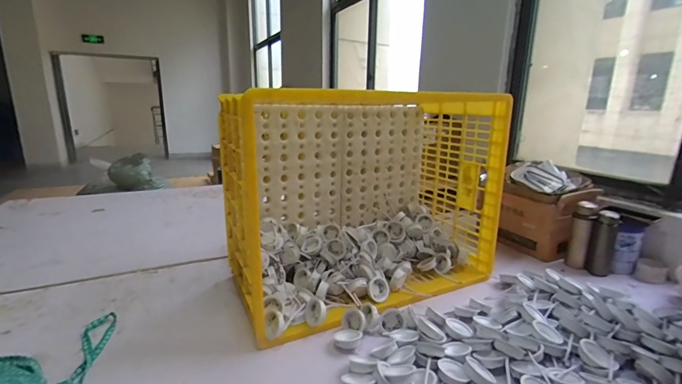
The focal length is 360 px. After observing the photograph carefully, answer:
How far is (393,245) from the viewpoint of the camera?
128.9cm

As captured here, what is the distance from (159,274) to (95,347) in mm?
385

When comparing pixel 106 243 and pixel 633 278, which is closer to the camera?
pixel 633 278

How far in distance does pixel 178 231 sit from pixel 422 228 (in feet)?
3.959

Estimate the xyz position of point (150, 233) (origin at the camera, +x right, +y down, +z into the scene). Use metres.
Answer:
(-0.903, 0.195, 1.683)

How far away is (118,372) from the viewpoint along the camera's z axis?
791 mm

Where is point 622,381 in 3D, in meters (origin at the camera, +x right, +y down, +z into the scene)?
(0.588, 0.395, 0.742)

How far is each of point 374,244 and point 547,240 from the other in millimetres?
717

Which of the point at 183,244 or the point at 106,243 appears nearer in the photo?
the point at 106,243

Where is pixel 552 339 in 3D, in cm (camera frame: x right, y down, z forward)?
(50.9, 35.5, 85.7)

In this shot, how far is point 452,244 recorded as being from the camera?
1336mm

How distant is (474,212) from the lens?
4.194 ft

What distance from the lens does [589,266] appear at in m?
1.353

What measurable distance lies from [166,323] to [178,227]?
2.973ft

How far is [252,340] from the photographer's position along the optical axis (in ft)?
2.905

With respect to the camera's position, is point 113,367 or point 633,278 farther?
point 633,278

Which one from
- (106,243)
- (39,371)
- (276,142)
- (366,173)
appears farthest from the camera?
(106,243)

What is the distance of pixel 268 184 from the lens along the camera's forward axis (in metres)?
1.189

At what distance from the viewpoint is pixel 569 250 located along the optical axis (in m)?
1.363

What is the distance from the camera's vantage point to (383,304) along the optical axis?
1034mm

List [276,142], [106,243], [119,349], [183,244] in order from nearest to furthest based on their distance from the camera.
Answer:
[119,349]
[276,142]
[106,243]
[183,244]

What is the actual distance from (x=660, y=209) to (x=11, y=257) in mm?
2397

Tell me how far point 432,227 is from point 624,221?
645 millimetres
